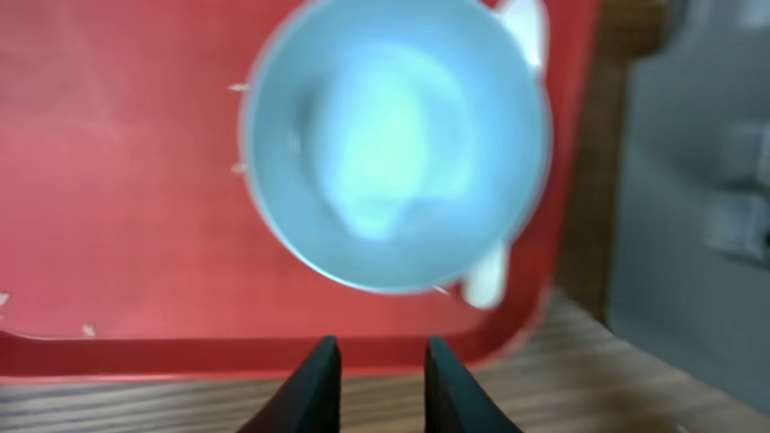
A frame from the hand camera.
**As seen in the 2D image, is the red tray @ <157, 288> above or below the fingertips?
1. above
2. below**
1. above

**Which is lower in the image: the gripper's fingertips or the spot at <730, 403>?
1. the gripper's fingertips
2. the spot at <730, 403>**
2. the spot at <730, 403>

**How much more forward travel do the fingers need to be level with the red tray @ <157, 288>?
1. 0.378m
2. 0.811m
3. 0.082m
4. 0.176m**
3. 0.082m

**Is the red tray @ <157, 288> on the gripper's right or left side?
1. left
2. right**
1. left

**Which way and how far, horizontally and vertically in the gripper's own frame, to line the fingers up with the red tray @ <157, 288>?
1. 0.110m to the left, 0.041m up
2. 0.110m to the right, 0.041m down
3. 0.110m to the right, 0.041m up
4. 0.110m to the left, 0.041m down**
4. 0.110m to the left, 0.041m down

